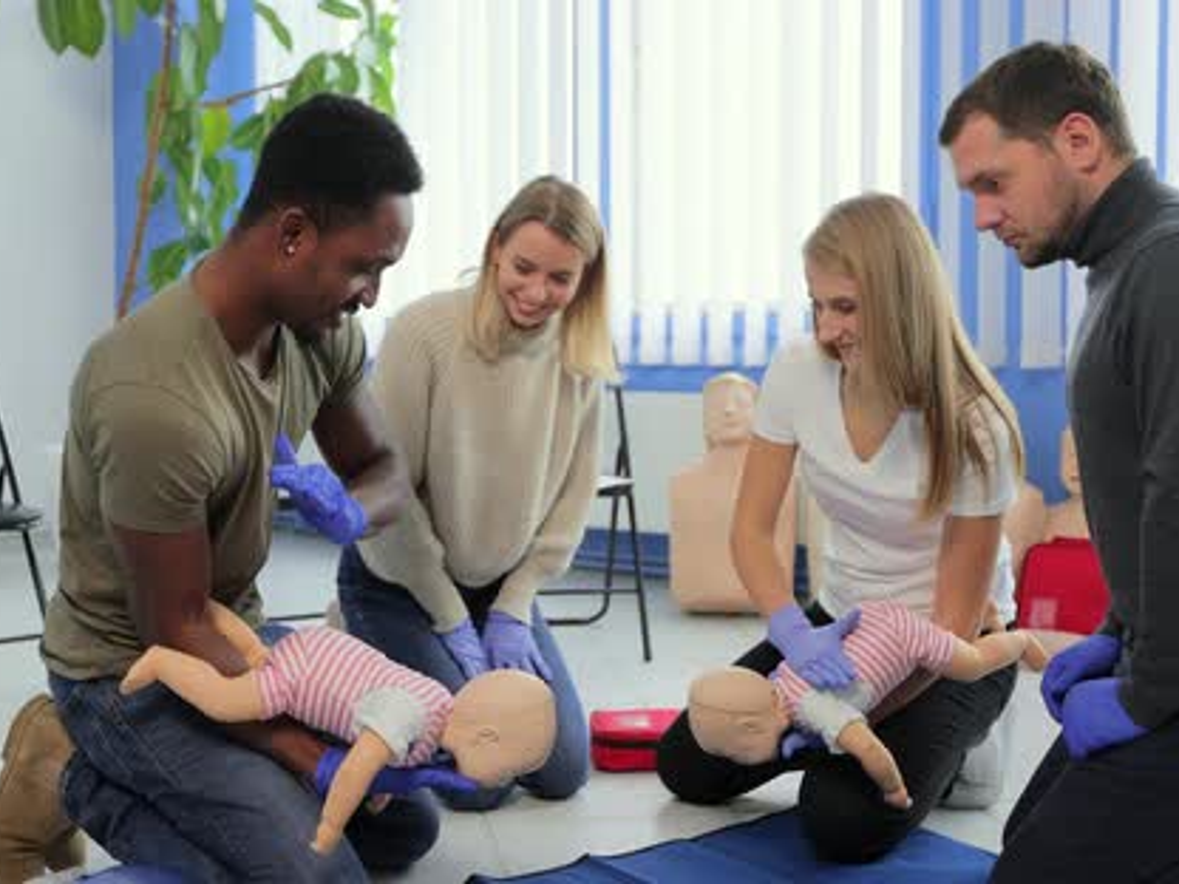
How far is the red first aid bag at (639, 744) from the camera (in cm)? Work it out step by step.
Edge pixels: (589, 716), (678, 716)
Actual size ≈ 15.0 cm
Apparent size = 678 − 589 = 89 px
Focal length ≈ 1530 px
Depth = focal length × actual size ÷ apparent size = 1530 × 15.0 ÷ 89 = 257.9 cm
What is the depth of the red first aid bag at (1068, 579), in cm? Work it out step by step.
Edge pixels: (1062, 536), (1062, 632)
Actual size ≈ 20.9 cm
Apparent size = 632 − 536 = 96 px
Depth = focal length × actual size ÷ apparent size = 1530 × 20.9 ÷ 96 = 333.1 cm
